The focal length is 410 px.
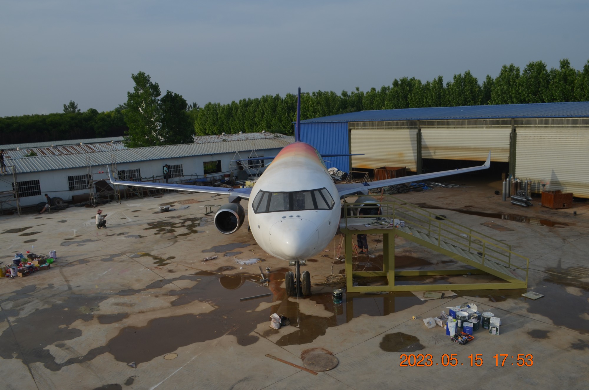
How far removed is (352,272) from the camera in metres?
16.4

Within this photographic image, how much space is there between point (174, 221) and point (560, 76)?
5423 cm

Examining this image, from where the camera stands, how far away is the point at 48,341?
1253 centimetres

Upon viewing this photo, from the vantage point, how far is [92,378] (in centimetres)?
1055

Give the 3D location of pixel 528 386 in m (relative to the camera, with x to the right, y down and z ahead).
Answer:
(5.41, 4.42, 9.54)

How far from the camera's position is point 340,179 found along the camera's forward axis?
42844 millimetres

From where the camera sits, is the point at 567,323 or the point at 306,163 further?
the point at 306,163

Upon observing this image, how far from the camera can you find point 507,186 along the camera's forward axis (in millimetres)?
30406

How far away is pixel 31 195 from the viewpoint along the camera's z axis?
3369 centimetres

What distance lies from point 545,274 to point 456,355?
777 cm

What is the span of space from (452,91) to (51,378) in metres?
68.7

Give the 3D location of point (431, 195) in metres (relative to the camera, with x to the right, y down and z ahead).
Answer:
(11.21, 0.06, 33.69)

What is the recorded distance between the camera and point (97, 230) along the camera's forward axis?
85.8ft

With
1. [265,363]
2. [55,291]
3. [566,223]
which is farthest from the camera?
[566,223]

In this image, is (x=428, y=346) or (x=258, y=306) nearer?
(x=428, y=346)

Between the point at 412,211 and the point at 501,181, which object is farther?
the point at 501,181

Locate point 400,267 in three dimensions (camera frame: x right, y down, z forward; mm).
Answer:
(4531, 3116, 17719)

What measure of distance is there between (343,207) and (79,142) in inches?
2801

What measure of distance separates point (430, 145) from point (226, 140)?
95.4 feet

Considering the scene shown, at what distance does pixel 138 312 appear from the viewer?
1430cm

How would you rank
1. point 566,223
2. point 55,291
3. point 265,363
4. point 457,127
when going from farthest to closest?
point 457,127, point 566,223, point 55,291, point 265,363

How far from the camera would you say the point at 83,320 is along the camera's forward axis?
1384cm

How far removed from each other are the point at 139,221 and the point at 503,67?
56572 millimetres
